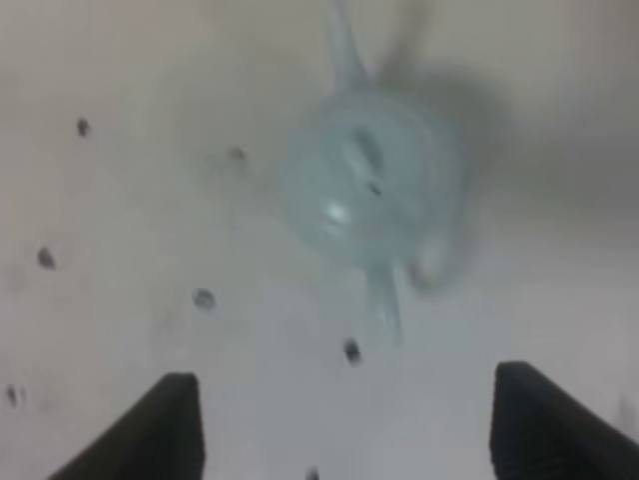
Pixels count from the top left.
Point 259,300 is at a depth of 0.282 m.
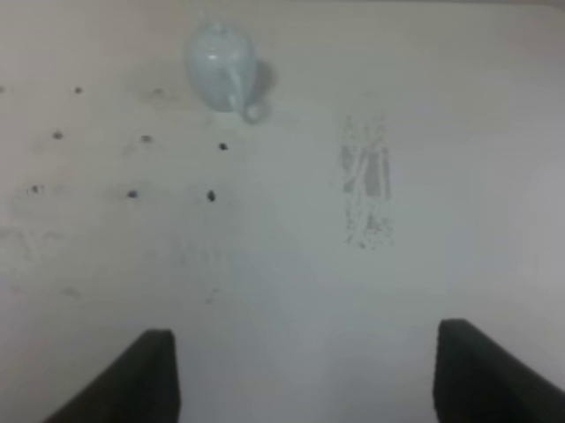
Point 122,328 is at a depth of 0.395 m.
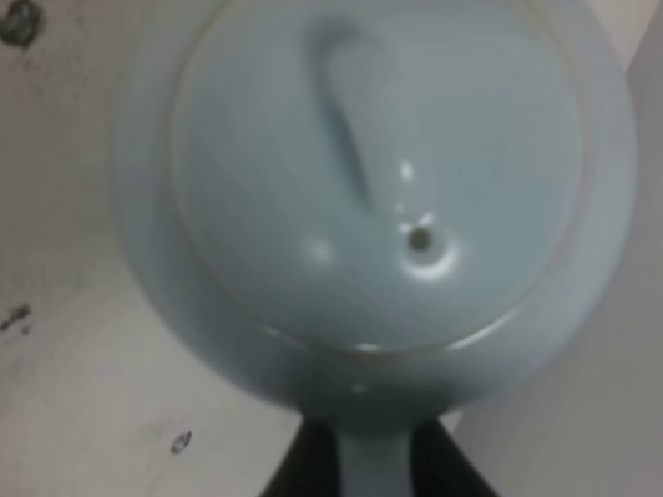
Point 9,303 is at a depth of 0.192 m.
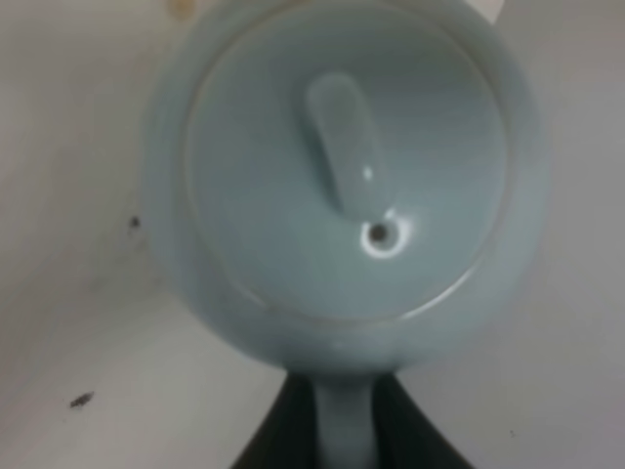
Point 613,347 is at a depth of 0.323 m.
